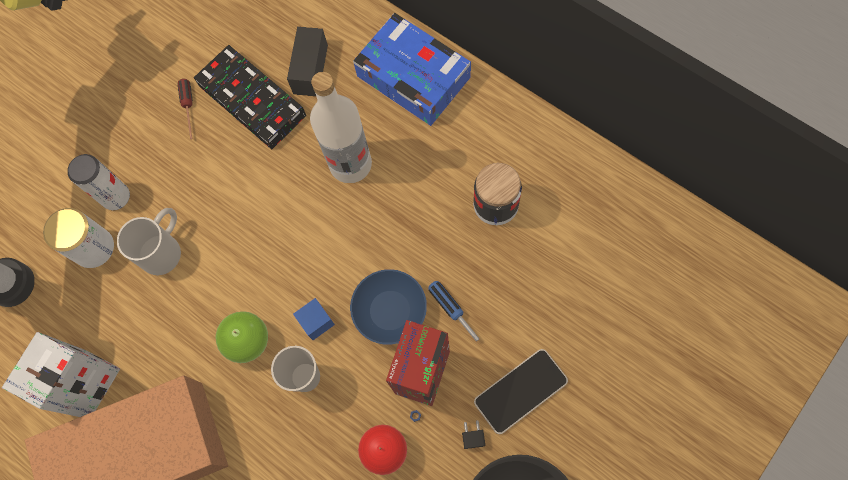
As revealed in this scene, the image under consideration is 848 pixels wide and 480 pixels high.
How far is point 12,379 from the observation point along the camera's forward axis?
1191mm

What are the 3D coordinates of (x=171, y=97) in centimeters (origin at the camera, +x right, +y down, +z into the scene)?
(-46.4, -26.2, 150.6)

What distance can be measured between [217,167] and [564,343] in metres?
0.678

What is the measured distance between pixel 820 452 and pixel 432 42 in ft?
5.001

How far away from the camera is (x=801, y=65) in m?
2.466

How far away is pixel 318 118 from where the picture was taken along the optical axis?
124.0 cm

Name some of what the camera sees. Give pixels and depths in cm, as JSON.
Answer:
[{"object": "phone", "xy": [520, 391], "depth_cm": 130.9}]

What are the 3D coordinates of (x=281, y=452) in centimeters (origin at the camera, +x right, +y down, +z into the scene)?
(-22.7, 33.9, 130.7)

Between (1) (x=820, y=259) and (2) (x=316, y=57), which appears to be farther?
(2) (x=316, y=57)

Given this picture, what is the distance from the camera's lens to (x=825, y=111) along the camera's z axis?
7.933 ft

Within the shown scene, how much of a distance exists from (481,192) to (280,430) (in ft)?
1.640

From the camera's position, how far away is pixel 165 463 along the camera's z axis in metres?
1.219

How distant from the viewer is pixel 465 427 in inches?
50.90

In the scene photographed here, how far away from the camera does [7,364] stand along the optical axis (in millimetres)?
1371

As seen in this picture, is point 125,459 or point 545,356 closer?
point 125,459

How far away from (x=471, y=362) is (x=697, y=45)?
5.254 feet

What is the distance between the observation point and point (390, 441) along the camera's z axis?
48.79 inches

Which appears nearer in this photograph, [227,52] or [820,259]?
[820,259]
